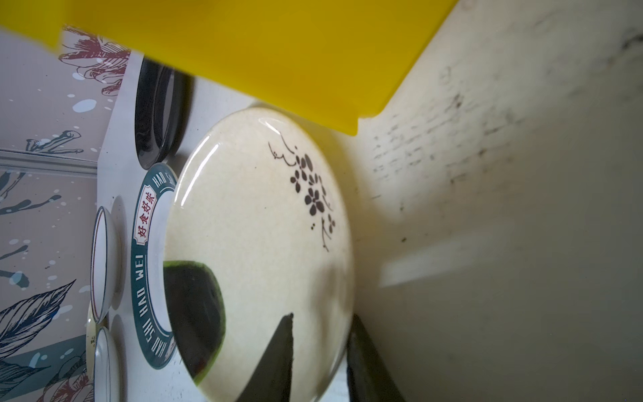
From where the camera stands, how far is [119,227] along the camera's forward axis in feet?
1.415

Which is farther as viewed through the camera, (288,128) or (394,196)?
(288,128)

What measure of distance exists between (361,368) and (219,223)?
0.123 meters

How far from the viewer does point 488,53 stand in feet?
0.226

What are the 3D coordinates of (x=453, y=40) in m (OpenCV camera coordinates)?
(0.044, -0.049, 0.075)

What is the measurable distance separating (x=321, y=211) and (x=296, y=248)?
0.024 metres

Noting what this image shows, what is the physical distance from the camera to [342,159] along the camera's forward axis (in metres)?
0.104

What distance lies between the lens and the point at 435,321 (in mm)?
77

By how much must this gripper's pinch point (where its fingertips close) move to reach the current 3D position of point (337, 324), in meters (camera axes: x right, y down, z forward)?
(0.008, -0.001, -0.001)

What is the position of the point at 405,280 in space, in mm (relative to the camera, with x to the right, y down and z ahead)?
(31, 29, 84)

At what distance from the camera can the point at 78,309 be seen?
622 mm

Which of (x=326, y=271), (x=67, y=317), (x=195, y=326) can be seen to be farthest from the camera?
(x=67, y=317)

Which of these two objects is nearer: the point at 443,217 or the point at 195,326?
the point at 443,217

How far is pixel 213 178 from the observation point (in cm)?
15.6

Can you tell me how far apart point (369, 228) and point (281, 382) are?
2.25 inches

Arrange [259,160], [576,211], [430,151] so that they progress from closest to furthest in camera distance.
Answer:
[576,211] < [430,151] < [259,160]

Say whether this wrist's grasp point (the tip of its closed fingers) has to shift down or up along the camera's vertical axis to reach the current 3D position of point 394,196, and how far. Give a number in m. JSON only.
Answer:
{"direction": "up", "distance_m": 0.051}

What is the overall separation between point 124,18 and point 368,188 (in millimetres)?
83

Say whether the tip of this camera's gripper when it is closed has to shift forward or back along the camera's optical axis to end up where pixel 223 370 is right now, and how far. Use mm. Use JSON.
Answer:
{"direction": "forward", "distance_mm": 42}

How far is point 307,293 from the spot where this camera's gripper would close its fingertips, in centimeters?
1.5

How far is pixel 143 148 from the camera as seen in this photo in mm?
275

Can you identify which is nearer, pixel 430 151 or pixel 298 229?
pixel 430 151

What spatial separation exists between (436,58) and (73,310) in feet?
3.129

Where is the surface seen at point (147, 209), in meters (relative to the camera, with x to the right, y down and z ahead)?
(-0.207, 0.014, 0.269)

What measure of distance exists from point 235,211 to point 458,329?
0.410ft

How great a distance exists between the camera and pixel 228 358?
137 mm

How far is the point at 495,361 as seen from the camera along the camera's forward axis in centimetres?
6.6
